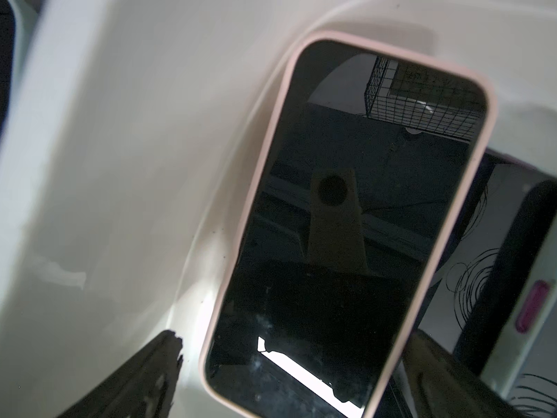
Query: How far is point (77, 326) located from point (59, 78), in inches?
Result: 2.3
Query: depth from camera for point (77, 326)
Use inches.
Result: 2.6
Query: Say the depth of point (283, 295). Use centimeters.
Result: 9.6
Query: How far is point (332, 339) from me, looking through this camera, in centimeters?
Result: 9.3
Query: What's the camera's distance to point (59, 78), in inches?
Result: 1.6
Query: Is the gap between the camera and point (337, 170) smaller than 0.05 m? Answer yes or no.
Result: No
